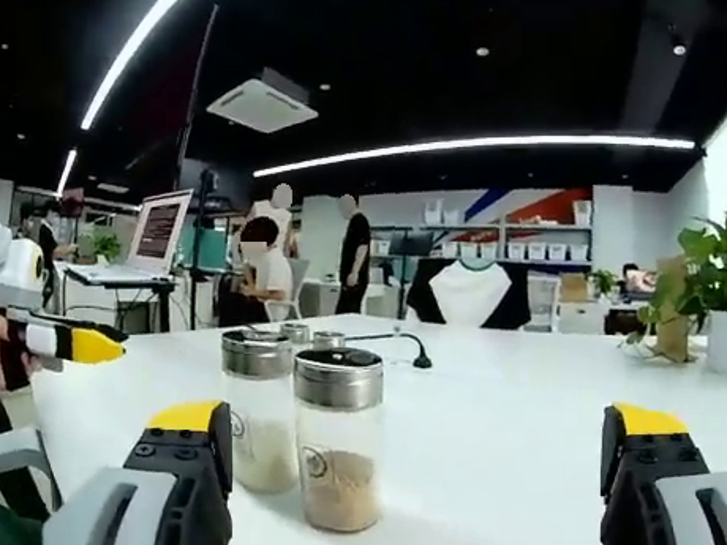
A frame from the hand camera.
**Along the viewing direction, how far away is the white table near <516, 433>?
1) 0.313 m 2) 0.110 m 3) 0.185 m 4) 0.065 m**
1

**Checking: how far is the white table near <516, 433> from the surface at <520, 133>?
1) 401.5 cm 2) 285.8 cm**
1

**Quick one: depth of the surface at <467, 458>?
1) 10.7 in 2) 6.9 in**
1

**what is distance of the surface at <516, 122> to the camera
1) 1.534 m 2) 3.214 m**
2

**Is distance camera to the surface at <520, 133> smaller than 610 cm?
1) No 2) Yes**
2

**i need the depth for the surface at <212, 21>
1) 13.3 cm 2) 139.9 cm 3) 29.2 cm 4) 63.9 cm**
4

